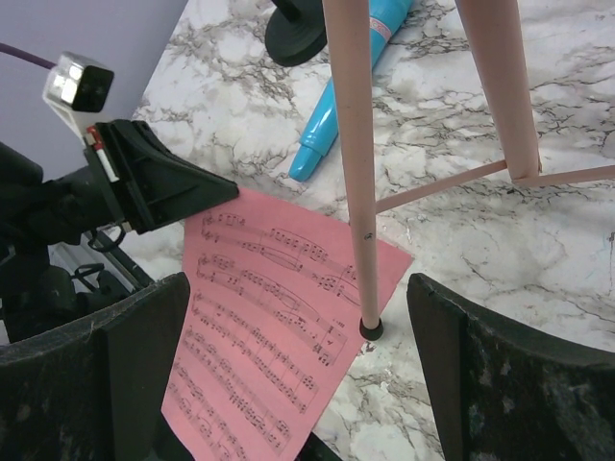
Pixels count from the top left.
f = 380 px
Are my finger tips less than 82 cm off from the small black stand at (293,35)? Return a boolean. true
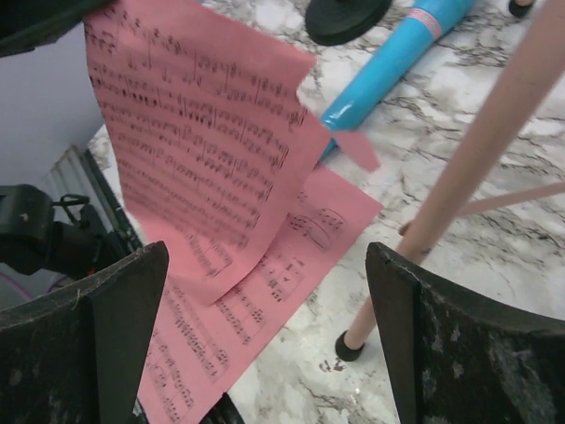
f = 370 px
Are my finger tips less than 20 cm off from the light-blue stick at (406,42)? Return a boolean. false
